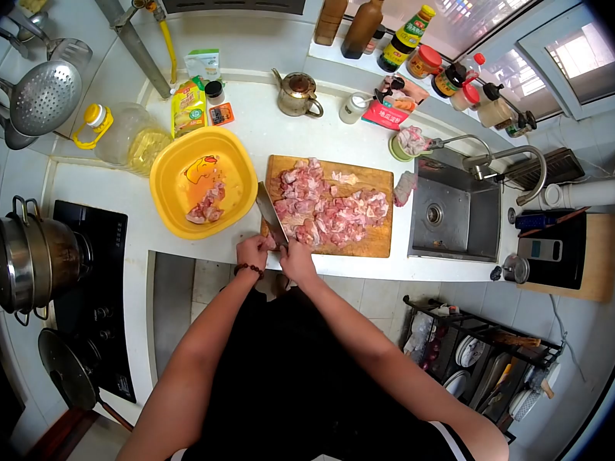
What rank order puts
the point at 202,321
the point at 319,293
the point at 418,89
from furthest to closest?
the point at 418,89, the point at 319,293, the point at 202,321

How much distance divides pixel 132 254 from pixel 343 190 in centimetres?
68.7

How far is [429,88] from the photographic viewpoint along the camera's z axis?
1.949 ft

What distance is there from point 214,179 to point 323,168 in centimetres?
31.8

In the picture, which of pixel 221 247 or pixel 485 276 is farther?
pixel 485 276

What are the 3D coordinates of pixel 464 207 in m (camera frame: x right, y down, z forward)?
(0.827, -0.114, 1.037)

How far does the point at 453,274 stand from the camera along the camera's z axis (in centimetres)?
78.6

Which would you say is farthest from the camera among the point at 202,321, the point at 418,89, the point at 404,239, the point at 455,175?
the point at 455,175

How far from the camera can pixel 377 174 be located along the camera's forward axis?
70.4cm

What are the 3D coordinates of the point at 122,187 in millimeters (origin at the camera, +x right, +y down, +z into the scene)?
(-595, -137, 582)

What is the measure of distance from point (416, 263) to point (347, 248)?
0.279 meters

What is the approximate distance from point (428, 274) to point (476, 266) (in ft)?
0.913

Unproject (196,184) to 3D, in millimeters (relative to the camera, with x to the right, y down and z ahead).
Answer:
(-320, -132, 624)

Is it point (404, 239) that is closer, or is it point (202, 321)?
point (202, 321)

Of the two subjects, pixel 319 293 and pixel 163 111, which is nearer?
pixel 319 293

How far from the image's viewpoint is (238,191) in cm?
64.5

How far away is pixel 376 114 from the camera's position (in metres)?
0.668

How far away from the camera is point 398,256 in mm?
755

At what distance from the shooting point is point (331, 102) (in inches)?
27.21

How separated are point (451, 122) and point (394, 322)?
1419 mm

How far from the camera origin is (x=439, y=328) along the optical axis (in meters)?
1.245

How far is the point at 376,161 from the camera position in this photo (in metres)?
0.732

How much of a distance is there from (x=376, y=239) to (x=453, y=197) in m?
0.656
